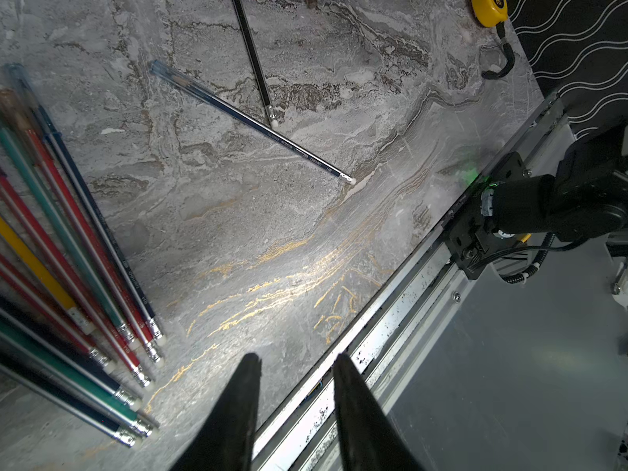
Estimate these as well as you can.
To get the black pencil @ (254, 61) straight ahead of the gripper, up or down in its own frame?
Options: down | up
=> up
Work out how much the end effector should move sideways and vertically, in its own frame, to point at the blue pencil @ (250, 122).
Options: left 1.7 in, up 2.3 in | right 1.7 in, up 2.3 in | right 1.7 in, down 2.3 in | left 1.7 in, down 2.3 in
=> left 1.7 in, up 2.3 in
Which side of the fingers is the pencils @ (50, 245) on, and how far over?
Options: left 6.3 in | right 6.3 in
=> left 6.3 in
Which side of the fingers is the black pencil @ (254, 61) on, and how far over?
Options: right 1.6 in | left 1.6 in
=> left 1.6 in
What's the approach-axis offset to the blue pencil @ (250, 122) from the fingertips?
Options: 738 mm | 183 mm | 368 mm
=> 183 mm
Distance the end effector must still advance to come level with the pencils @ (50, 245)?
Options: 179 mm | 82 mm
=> 82 mm
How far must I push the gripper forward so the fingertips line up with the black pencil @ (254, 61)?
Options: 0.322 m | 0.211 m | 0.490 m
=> 0.211 m
